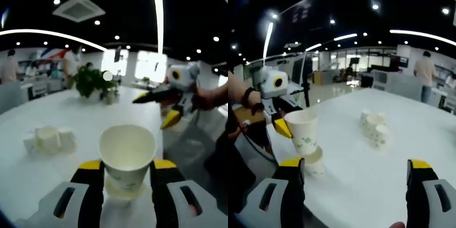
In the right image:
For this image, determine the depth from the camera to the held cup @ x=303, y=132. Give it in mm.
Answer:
It's about 174 millimeters away.
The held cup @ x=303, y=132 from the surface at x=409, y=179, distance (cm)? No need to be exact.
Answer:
That's roughly 17 centimeters.
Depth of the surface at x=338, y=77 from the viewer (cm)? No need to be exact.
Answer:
Around 532 centimeters.
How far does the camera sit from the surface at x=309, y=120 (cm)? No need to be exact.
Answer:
21 centimeters from the camera.
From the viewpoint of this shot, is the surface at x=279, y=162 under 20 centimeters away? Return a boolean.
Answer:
false
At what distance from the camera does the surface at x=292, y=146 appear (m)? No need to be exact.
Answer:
Roughly 0.37 meters.
